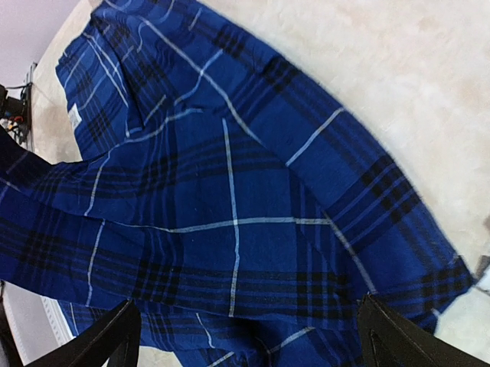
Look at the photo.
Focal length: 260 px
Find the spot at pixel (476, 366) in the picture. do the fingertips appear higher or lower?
In the picture, the fingertips appear higher than the spot at pixel (476, 366).
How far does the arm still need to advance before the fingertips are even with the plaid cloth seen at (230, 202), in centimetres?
Something like 10.5 centimetres.
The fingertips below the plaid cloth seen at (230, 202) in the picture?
Yes.
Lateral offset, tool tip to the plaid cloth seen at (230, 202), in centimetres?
1.2 centimetres left or so.
